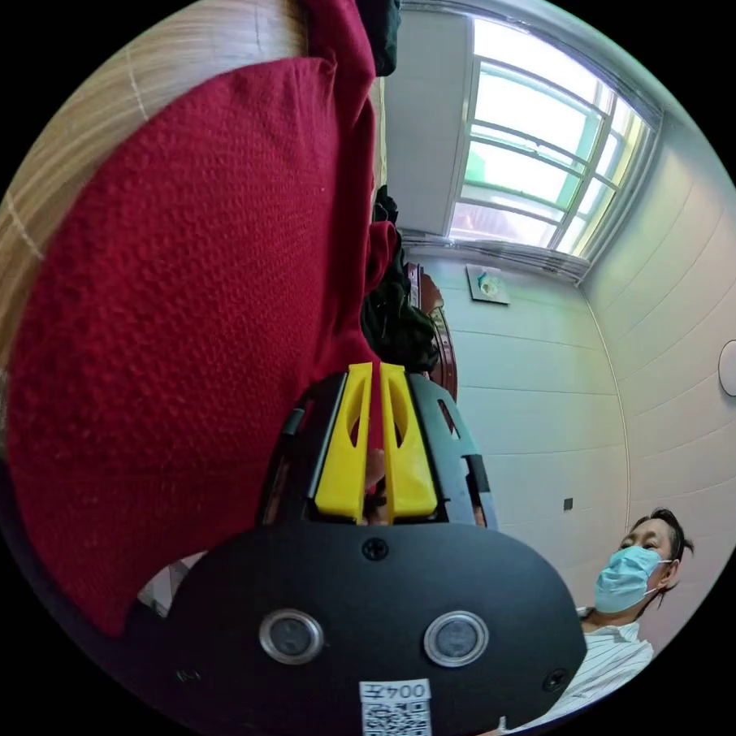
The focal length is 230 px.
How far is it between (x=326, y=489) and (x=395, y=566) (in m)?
0.032

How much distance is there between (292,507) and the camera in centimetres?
5.9

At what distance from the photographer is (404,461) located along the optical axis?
7.3 centimetres

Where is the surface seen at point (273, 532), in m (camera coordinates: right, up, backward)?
(-0.025, -0.042, -0.047)

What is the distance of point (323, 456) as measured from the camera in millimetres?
74

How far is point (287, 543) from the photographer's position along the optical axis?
0.147ft

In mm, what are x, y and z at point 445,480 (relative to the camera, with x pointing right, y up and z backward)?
(25, -36, -66)

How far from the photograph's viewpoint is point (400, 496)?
0.063 metres

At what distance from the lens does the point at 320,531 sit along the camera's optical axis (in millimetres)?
48

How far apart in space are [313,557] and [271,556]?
11mm

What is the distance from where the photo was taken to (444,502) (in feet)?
0.198

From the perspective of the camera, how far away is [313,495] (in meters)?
0.064

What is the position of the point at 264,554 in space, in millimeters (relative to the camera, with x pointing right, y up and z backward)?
(-26, -46, -42)

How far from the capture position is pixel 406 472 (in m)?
0.070

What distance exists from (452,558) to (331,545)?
30mm
